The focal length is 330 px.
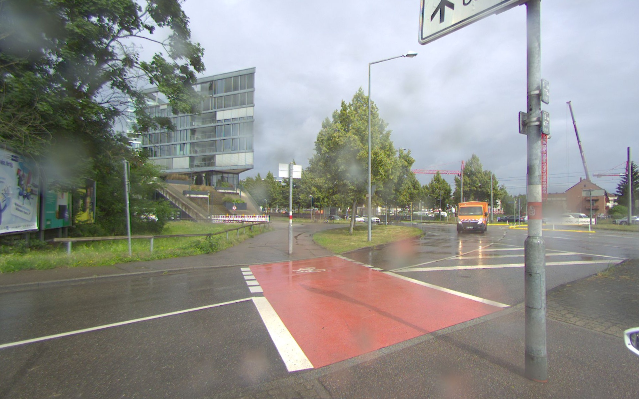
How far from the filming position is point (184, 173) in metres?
61.7

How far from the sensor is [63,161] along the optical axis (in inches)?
456

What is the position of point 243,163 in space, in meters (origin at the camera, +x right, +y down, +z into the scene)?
(-15.55, -7.24, 64.86)

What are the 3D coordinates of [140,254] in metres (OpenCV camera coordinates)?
(-5.57, 1.55, 10.07)

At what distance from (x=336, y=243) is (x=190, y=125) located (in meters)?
64.8

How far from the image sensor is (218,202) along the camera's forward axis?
174 ft

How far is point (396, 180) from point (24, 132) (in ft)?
91.3

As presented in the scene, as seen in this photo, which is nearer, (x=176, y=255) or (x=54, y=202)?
(x=176, y=255)

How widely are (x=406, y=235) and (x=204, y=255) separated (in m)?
12.5

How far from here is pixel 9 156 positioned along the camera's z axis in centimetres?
1037

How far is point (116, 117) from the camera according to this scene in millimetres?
13151

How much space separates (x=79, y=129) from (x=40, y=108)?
2.82 meters

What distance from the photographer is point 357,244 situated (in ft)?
48.0

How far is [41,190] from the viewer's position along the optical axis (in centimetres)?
1278

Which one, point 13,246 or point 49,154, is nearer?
point 13,246

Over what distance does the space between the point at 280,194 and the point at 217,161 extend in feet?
50.4

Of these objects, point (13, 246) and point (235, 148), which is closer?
point (13, 246)

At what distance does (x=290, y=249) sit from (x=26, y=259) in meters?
7.72

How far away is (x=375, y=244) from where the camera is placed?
15.7 metres

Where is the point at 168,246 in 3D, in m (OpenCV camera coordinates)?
(-5.50, 1.53, 11.76)

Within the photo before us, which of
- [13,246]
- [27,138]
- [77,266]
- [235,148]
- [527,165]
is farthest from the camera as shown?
[235,148]

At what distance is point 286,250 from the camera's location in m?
12.8

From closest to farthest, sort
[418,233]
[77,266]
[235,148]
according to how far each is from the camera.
[77,266] < [418,233] < [235,148]
